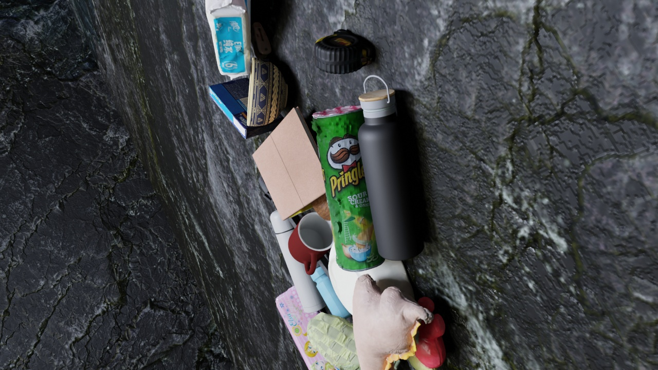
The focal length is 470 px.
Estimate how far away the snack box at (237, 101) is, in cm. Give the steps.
Opposite edges: (223, 82), (267, 132)
Physical span parallel to the image plane: about 12.5 cm
Span in pixels = sqrt((267 - 223)^2 + (132 - 82)^2) = 67 px
Depth = focal length * physical span / span in pixels = 470 * 12.5 / 67 = 87.7 cm
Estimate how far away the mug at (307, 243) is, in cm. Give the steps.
Opposite edges: (324, 219), (297, 261)
Physical span parallel to the image plane: about 8.9 cm
Span in pixels = sqrt((324 - 297)^2 + (261 - 219)^2) = 50 px
Depth = focal length * physical span / span in pixels = 470 * 8.9 / 50 = 83.7 cm
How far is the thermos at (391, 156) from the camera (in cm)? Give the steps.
Opposite edges: (371, 74), (405, 260)
Physical span parallel to the image plane: about 23.4 cm
Span in pixels = sqrt((405 - 371)^2 + (260 - 74)^2) = 189 px
Depth = focal length * physical span / span in pixels = 470 * 23.4 / 189 = 58.2 cm
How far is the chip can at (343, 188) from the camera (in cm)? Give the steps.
Opposite edges: (335, 107), (366, 270)
Physical span parallel to the image plane: about 22.8 cm
Span in pixels = sqrt((366 - 335)^2 + (270 - 107)^2) = 166 px
Depth = focal length * physical span / span in pixels = 470 * 22.8 / 166 = 64.6 cm
